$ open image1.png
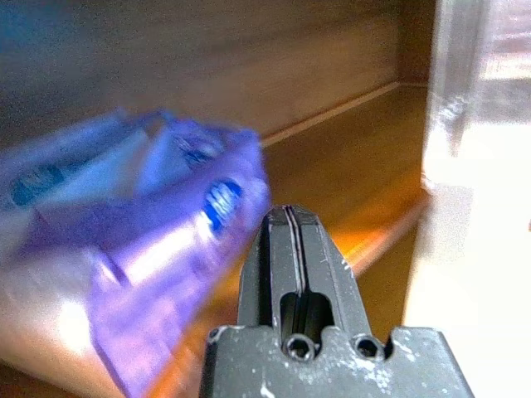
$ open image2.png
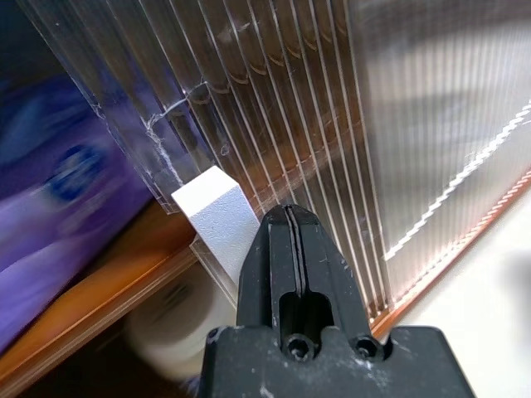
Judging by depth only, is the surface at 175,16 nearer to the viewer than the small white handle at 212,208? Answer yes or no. No
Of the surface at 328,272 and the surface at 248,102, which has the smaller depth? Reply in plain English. The surface at 328,272, by the look of it.
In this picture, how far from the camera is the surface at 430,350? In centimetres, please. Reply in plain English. About 6.1 centimetres from the camera.
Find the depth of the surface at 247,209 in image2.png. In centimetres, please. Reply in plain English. 10.2 centimetres, roughly.
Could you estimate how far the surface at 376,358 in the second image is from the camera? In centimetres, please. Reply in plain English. Roughly 6.1 centimetres from the viewpoint.
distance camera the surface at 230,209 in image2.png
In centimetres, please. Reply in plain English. I'd say 9.9 centimetres.
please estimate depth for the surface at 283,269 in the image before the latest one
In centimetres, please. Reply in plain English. The surface at 283,269 in the image before the latest one sits about 7.5 centimetres away.
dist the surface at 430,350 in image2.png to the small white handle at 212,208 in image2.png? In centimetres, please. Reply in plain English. Around 6.4 centimetres, point to point.
